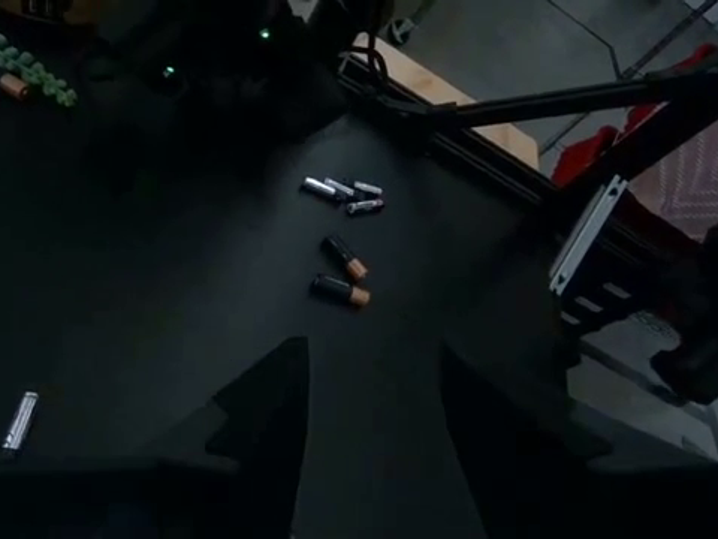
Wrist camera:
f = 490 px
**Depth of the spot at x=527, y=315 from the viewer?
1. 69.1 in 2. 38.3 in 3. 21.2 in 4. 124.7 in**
3

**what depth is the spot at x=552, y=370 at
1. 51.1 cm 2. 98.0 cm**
1

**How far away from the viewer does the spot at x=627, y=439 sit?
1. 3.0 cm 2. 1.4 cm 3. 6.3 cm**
3

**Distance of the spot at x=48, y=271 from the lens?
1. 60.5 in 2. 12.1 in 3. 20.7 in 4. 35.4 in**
2

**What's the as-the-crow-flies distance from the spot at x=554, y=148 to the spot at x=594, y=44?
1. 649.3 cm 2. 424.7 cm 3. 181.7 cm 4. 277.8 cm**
4

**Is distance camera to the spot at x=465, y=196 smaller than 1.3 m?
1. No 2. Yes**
2

